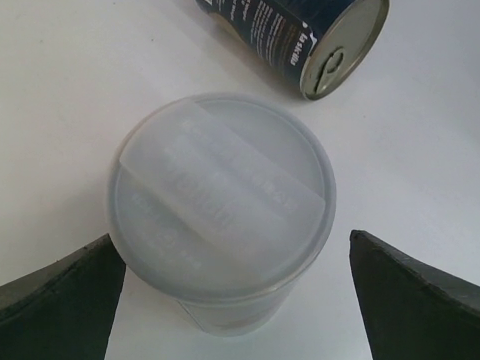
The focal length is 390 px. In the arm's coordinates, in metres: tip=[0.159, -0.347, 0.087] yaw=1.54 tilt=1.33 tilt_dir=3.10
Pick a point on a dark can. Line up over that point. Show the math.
Dark can: pixel (309, 16)
Where the gripper would land: (236, 243)
Error right in the picture ≈ 0.041 m
Error up in the picture ≈ 0.131 m
Picture right, in the arm's axes = (cos(yaw), sin(yaw)) = (cos(1.54), sin(1.54)) = (0.031, 1.000)
Picture up, in the arm's axes = (-sin(yaw), cos(yaw)) = (-1.000, 0.031)
Move = error right × picture right + error up × picture up = 0.041 × (0.031, 1.000) + 0.131 × (-1.000, 0.031) = (-0.130, 0.045) m
Target = tip + move = (0.159, -0.347) + (-0.130, 0.045) = (0.029, -0.302) m
Distance to move = √((-0.130)² + 0.045²) = 0.138 m
Lined up already (within 0.02 m)? 0.138 ≥ 0.02, so no
